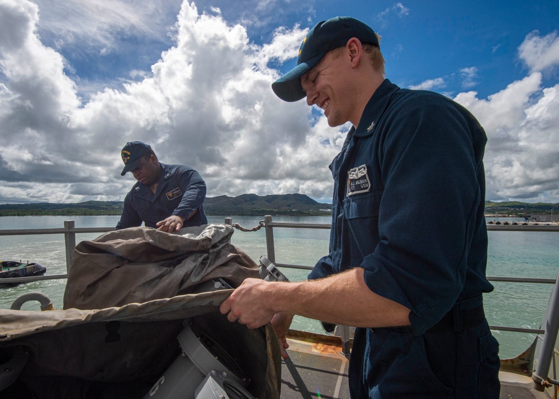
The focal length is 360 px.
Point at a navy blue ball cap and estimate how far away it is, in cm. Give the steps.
Position in the image: (318, 49)
Edge pixels: (274, 91), (358, 20)
Apparent span = √((358 - 274)² + (91 - 20)²) = 110 px
Physical span ≈ 25.0 cm
Depth = focal length · physical span / apparent span = 360 · 25.0 / 110 = 81.8 cm
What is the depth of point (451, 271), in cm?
55.2
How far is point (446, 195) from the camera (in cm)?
55.0
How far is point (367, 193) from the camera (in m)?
0.682
